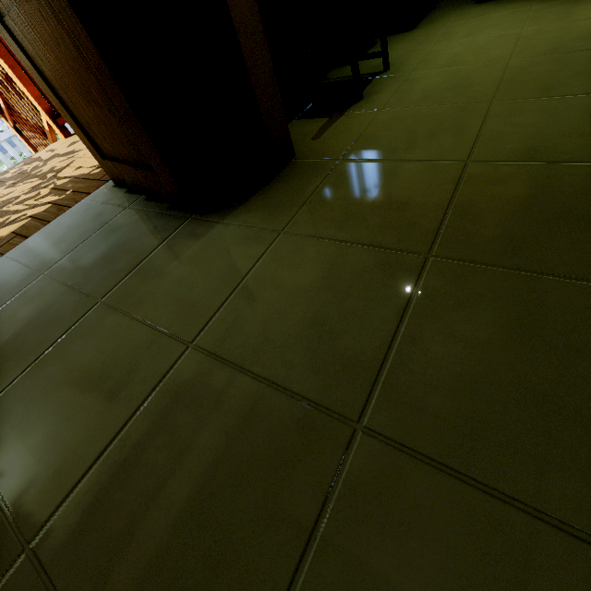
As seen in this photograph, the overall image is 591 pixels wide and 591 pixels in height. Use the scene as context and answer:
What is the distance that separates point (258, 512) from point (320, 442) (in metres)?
0.16

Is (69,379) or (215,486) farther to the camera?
(69,379)

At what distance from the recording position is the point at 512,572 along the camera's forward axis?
410 mm

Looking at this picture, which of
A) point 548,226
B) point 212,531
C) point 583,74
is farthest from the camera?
point 583,74

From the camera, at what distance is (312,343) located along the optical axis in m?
0.73

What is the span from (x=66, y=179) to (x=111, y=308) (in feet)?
5.89

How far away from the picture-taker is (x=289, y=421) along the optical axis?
0.62 meters

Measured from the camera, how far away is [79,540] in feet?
1.90

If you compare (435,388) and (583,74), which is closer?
(435,388)

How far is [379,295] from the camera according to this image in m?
0.77

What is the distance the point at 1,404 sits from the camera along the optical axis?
0.87 metres

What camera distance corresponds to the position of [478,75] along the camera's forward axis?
1.50 meters

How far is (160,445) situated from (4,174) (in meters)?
3.61

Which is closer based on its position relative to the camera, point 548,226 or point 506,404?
point 506,404

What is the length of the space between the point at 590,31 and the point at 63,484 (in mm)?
2800

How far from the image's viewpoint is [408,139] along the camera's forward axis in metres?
1.26

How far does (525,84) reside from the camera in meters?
1.31

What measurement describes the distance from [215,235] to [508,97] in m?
1.39

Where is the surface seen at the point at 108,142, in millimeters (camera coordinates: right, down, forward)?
(-914, -747, 1444)

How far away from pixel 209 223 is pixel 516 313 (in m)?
1.09

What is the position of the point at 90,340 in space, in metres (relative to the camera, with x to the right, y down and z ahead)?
(-0.66, 0.14, 0.95)

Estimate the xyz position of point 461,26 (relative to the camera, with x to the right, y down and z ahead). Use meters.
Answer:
(1.19, -1.93, 2.12)

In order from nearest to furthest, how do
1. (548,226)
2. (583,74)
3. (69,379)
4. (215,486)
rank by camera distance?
(215,486), (548,226), (69,379), (583,74)
